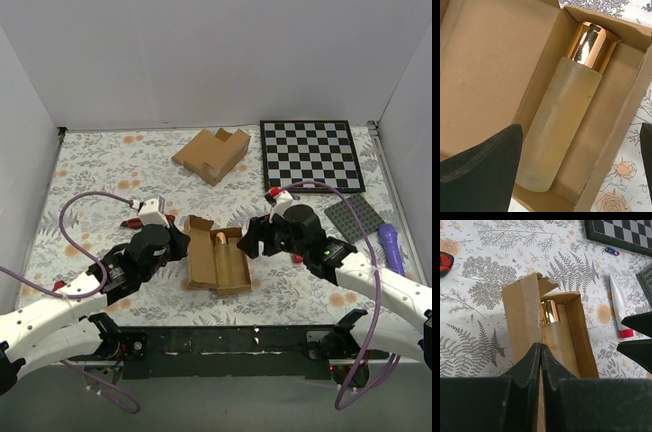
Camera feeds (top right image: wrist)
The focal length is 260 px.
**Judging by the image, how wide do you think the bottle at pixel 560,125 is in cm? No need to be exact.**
4

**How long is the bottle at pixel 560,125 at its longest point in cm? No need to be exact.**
17

